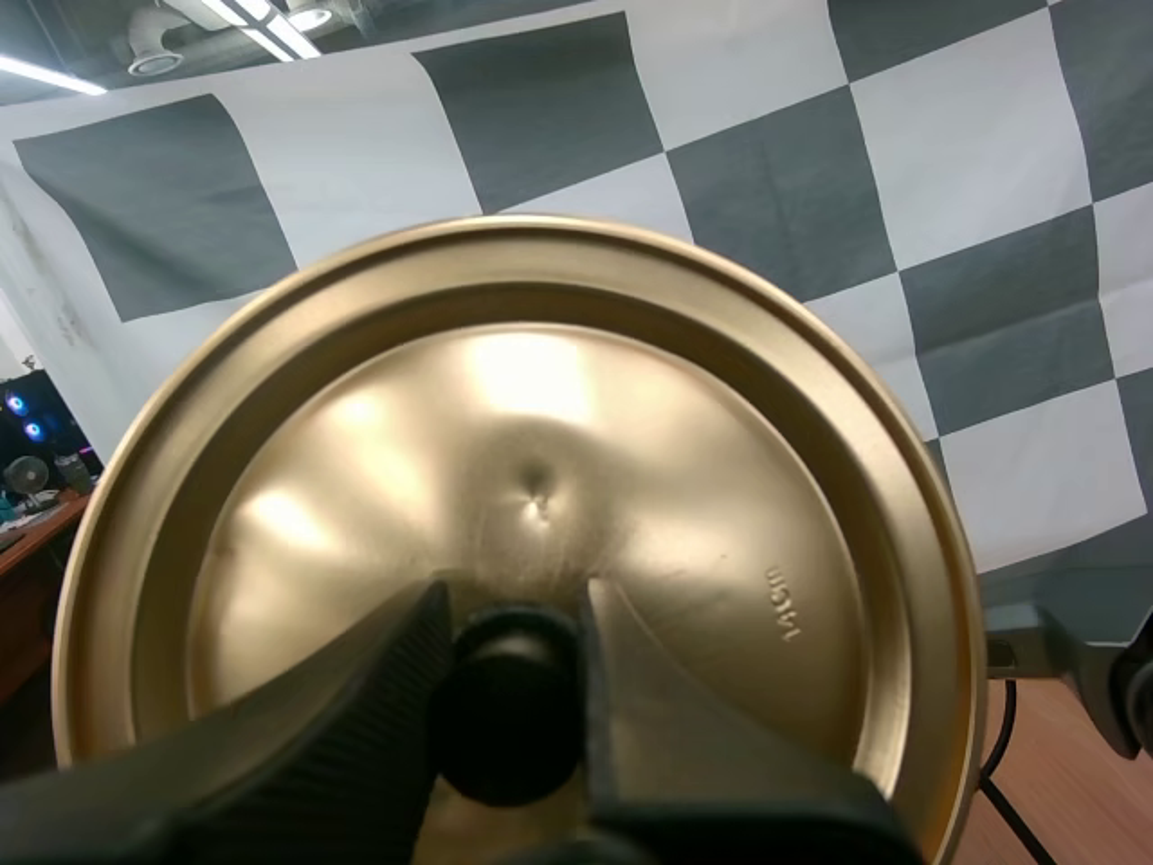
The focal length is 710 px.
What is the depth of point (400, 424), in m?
0.15
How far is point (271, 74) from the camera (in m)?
0.55
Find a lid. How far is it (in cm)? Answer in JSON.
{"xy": [510, 406], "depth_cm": 15.2}
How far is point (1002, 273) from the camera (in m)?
0.61
